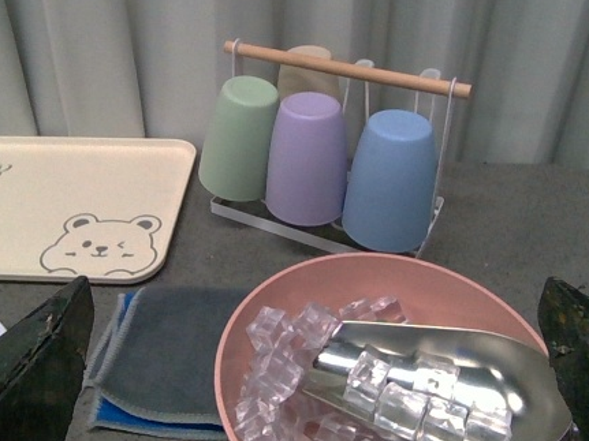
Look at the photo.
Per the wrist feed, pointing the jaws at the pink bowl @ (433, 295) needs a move down.
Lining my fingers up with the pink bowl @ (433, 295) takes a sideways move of eleven centimetres right.
